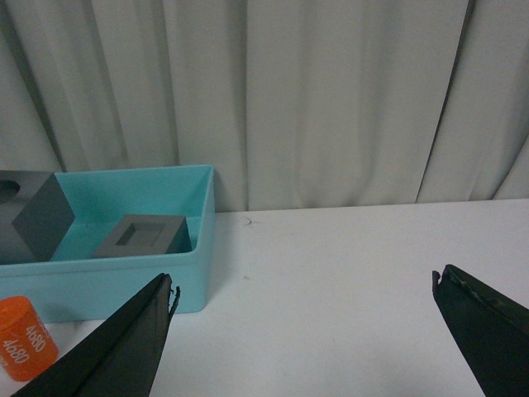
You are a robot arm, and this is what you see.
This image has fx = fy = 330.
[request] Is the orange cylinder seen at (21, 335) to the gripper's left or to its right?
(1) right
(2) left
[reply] 2
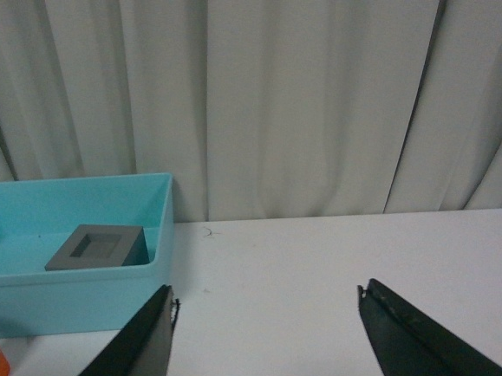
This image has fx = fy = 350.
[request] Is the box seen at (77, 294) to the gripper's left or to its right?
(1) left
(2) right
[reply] 1
